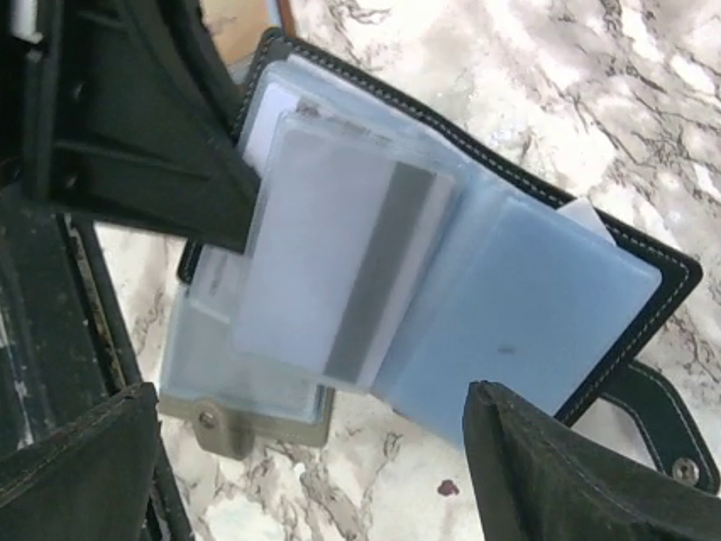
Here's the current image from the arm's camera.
Depth to pixel x=407, y=404, please.

247 mm

Report the point-to-point distance between pixel x=410, y=22 and pixel x=466, y=75.

45 mm

Which one is less deep in the scene, pixel x=564, y=482 or pixel x=466, y=75?

pixel x=564, y=482

Which is at a greater distance from the camera, pixel x=210, y=296 or pixel x=31, y=4?

pixel x=210, y=296

Where along the depth axis is pixel x=222, y=235, counting from the camera?

224 mm

